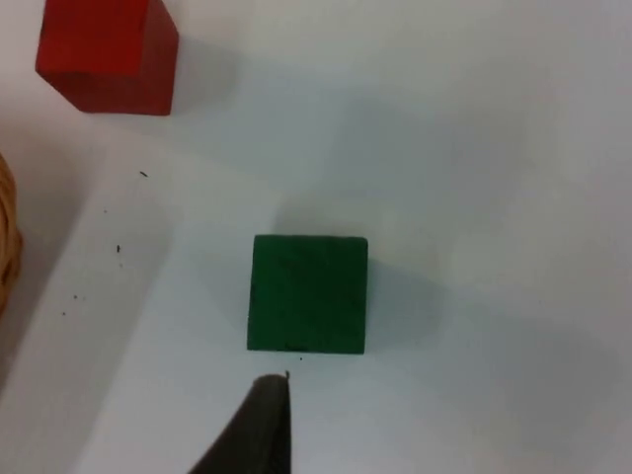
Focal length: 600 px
The direct distance between the green cube at x=307, y=293 and the red cube at x=107, y=50 works out to 0.144 meters.
In this image, the depth of the red cube at x=107, y=50 is roughly 0.274 meters.
Looking through the camera, the surface at x=101, y=105 is about 0.310 meters away.
